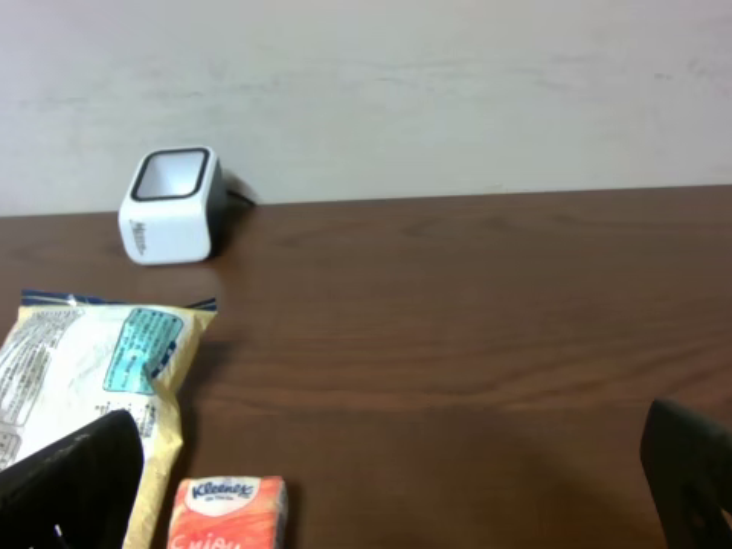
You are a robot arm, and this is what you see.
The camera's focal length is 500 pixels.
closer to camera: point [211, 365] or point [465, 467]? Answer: point [465, 467]
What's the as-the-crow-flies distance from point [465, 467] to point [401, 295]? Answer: ~18.1 centimetres
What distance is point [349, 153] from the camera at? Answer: ~58.6 centimetres
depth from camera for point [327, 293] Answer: ~44.4 centimetres
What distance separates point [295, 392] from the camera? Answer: ~34.1 centimetres
